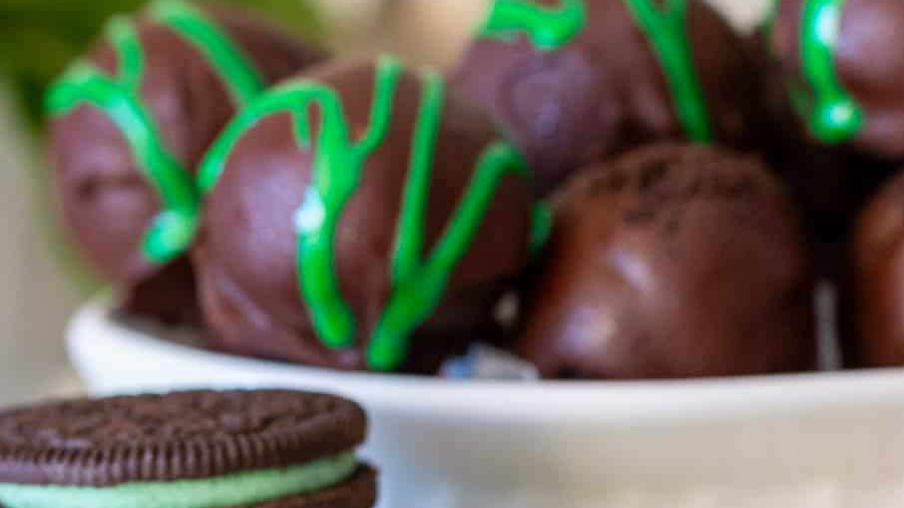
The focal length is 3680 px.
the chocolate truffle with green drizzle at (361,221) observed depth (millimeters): 447
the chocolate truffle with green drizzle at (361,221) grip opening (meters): 0.04
